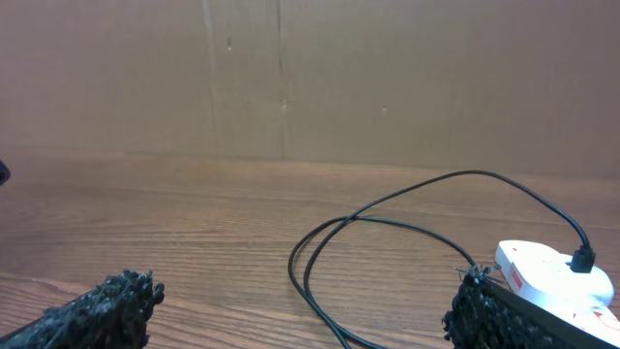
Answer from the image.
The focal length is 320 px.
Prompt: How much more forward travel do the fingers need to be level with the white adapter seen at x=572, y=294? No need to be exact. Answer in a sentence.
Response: The remaining forward travel before the fingers are even with the white adapter seen at x=572, y=294 is 5 inches.

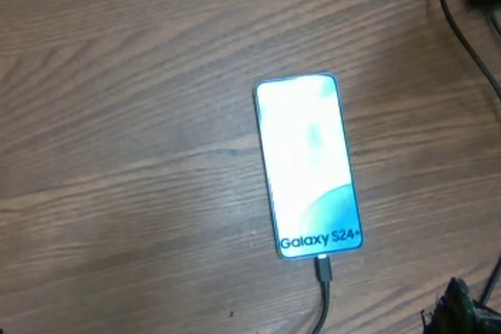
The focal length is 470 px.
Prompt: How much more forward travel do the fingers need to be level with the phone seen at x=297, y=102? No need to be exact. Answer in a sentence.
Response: The remaining forward travel before the fingers are even with the phone seen at x=297, y=102 is 13 inches.

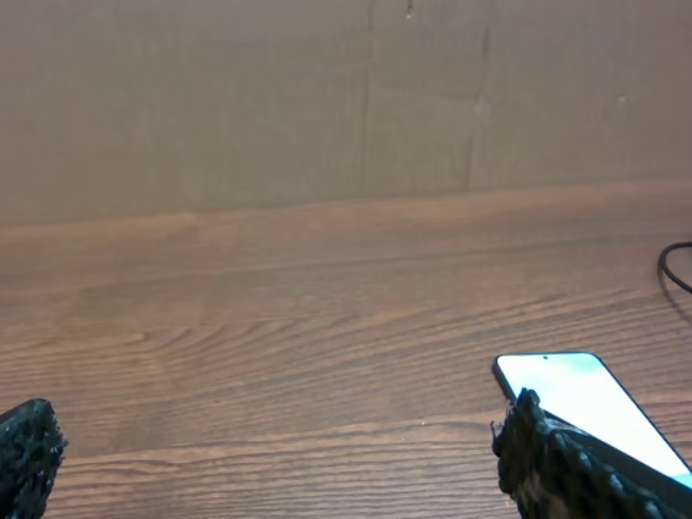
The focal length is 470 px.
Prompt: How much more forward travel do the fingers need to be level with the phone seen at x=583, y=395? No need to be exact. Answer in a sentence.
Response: The remaining forward travel before the fingers are even with the phone seen at x=583, y=395 is 7 inches.

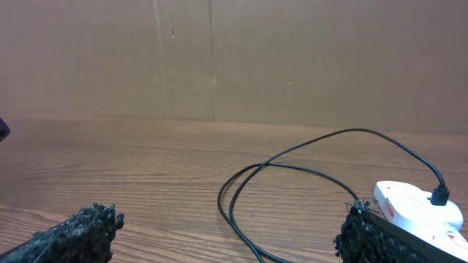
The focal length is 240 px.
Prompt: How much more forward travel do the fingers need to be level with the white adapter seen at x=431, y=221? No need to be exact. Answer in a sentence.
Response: The remaining forward travel before the fingers are even with the white adapter seen at x=431, y=221 is 5 inches.

